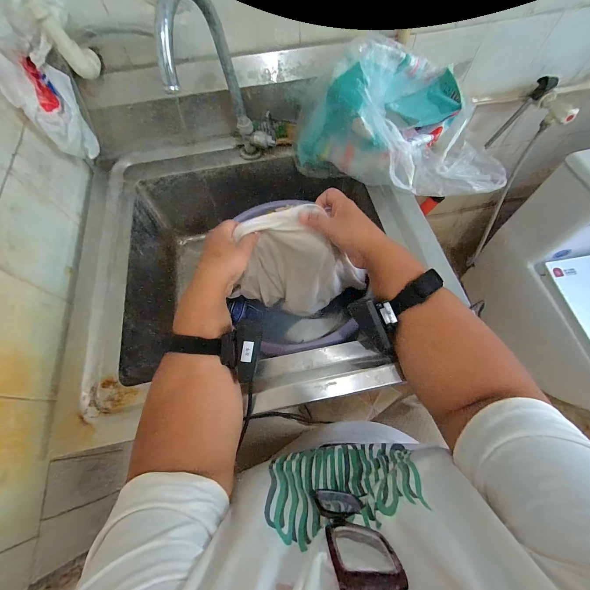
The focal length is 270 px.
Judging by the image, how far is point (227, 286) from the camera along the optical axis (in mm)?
344

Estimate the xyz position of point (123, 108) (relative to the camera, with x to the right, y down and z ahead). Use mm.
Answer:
(-306, -333, 472)

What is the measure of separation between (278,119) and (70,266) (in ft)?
1.512

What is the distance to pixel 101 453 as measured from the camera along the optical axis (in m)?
0.394

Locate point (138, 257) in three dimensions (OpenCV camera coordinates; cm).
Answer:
(-28.9, -6.9, 48.9)

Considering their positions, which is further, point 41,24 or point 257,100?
point 257,100

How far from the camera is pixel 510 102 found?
0.648 meters

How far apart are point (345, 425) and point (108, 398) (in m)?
0.371

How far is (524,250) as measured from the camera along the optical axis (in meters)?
0.820

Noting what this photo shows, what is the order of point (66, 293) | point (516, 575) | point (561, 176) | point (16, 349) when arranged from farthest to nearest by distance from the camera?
point (561, 176), point (66, 293), point (16, 349), point (516, 575)

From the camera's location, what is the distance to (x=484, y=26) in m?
0.514

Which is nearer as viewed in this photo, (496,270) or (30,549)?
(30,549)

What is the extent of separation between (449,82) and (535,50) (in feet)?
1.164

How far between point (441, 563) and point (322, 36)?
2.334 ft

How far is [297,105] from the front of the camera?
1.723 feet

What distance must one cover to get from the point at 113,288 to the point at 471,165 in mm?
648

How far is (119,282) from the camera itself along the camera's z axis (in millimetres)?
429

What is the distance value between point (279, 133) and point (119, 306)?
17.02 inches

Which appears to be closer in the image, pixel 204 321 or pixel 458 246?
pixel 204 321

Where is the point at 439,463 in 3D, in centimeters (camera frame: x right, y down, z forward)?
(15.1, 17.6, 27.7)

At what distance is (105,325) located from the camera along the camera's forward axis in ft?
1.306

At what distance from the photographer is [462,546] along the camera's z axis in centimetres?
18.8

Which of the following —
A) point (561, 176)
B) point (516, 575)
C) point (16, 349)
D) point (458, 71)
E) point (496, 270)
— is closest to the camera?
point (516, 575)
